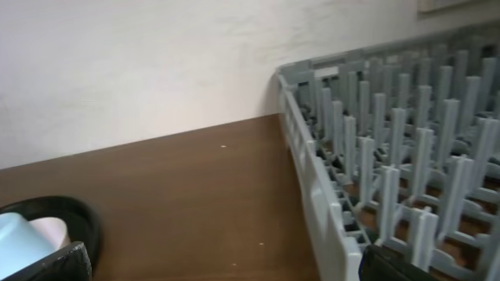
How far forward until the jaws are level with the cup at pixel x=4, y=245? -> 14.6 cm
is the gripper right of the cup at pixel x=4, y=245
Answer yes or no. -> yes
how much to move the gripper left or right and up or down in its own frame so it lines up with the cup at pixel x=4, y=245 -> left 22.1 cm / down 13.1 cm
